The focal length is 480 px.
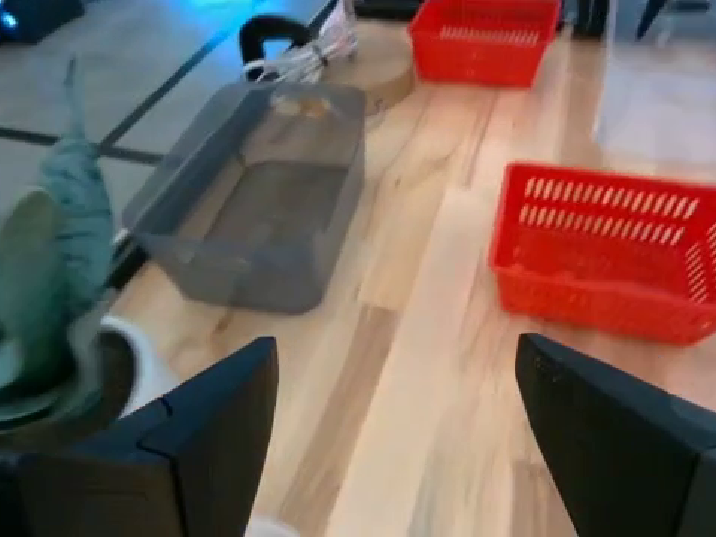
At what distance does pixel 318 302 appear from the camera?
0.362m

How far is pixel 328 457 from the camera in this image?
28.9 cm

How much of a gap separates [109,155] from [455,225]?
212.6cm

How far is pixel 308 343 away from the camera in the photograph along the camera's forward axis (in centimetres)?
34.3

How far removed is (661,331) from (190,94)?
2521 millimetres

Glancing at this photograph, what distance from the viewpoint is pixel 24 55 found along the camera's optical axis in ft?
9.507

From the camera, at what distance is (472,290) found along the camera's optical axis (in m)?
0.363

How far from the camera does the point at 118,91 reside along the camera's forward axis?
250.7 cm

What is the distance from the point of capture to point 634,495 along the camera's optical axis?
0.069 m

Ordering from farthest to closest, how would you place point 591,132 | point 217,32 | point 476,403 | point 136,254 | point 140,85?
point 217,32
point 140,85
point 591,132
point 136,254
point 476,403

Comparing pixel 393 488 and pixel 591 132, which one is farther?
pixel 591 132

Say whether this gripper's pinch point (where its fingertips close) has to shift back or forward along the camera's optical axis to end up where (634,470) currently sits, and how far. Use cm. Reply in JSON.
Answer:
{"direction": "back", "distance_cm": 4.1}

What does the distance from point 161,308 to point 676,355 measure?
1.206ft

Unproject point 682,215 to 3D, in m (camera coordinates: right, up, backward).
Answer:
(0.233, 0.038, -0.348)

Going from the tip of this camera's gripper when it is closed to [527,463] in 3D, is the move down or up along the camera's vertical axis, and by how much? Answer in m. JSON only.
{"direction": "down", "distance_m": 0.092}

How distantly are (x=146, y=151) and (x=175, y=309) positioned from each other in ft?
6.515

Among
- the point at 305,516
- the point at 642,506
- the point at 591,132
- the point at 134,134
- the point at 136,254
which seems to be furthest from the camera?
the point at 134,134

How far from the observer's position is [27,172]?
2.070 m

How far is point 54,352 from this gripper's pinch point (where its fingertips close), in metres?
0.167

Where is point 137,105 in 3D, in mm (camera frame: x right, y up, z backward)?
(-1100, 815, -2396)

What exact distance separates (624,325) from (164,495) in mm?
325

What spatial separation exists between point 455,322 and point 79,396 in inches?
9.26

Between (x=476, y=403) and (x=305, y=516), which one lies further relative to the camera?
(x=476, y=403)

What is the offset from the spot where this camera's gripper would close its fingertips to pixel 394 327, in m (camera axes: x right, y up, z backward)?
(0.017, -0.022, -0.237)

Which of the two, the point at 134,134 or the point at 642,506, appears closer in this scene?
the point at 642,506

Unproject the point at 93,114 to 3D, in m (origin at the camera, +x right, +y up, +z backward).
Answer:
(-1.315, 0.766, -2.373)

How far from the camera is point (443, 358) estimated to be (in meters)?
0.327
